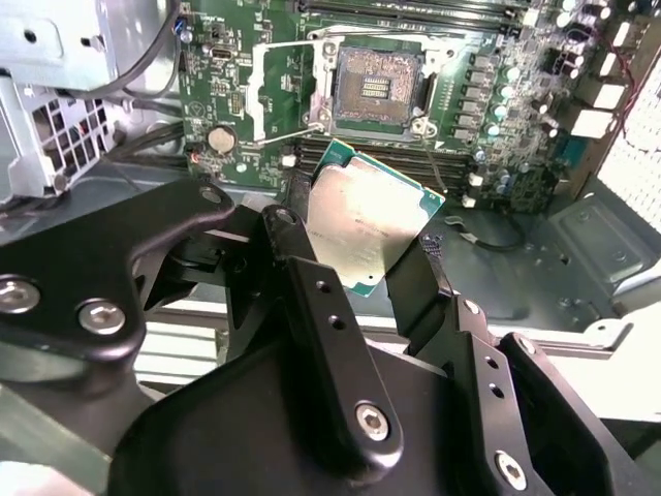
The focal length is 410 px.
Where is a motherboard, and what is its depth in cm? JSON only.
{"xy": [480, 97], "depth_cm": 29.6}
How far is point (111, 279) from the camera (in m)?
0.069
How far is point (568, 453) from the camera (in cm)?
9.0
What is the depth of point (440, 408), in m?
0.083
